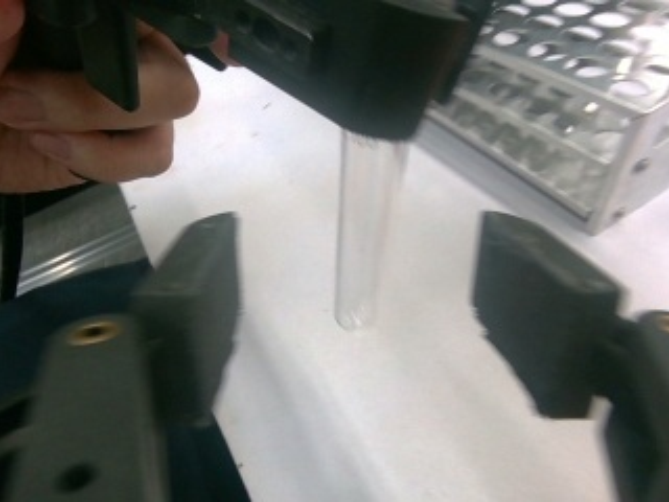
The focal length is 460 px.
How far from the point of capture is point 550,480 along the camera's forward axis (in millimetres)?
167

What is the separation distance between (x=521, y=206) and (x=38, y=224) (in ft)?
4.688

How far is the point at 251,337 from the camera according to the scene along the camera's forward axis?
8.90 inches

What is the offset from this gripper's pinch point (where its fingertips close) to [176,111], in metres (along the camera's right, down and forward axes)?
(-0.059, -0.053, 0.038)

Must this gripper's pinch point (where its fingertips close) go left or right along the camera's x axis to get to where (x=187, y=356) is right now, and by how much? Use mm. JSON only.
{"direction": "left", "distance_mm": 30}

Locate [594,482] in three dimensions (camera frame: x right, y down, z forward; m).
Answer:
(0.094, 0.084, 0.165)

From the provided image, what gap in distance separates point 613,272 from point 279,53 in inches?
8.32

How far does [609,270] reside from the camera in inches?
8.89

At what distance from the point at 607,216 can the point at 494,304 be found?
0.587ft

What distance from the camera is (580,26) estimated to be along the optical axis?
0.244 metres

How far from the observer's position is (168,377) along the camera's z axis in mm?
74

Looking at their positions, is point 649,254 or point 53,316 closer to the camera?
point 649,254

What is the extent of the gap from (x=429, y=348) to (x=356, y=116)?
154 millimetres

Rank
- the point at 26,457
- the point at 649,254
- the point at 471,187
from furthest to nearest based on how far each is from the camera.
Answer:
the point at 471,187 → the point at 649,254 → the point at 26,457

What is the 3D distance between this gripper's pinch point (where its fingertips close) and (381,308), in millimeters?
118

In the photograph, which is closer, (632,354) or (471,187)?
(632,354)

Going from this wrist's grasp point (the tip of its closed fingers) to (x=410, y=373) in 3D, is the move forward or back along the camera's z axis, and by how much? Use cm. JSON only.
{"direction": "forward", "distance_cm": 9.0}

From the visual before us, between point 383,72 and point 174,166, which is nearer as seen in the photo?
point 383,72

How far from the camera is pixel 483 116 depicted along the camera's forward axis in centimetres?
27.8

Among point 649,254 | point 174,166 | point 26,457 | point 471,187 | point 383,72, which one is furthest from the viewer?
point 174,166

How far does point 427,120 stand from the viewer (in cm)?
32.9

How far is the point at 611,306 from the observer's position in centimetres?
7.3

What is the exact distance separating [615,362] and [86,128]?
0.497 feet

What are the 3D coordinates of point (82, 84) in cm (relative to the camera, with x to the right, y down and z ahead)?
(-7.5, -5.0, 13.3)

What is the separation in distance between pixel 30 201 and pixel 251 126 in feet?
4.050

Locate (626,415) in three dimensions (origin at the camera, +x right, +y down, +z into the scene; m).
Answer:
(0.044, 0.025, 0.070)

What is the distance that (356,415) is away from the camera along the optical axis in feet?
0.632
